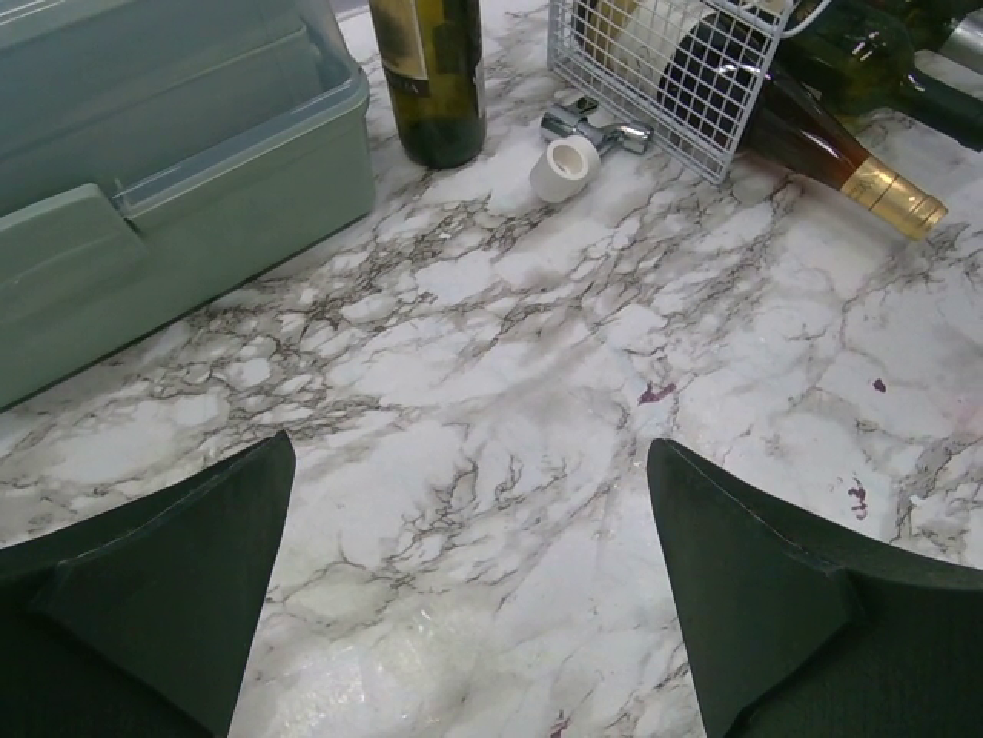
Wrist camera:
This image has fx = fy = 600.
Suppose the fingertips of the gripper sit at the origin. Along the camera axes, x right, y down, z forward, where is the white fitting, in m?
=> (0.060, -0.173, 0.289)
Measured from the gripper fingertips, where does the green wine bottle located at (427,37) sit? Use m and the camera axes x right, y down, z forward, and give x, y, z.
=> (-0.039, -0.241, 0.243)
